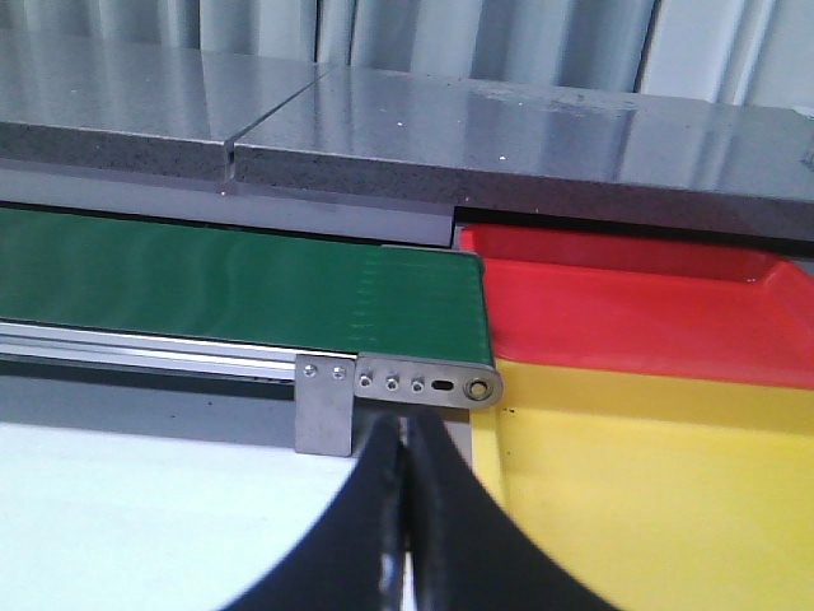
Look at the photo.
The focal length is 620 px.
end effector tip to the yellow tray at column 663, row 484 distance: 298 millimetres
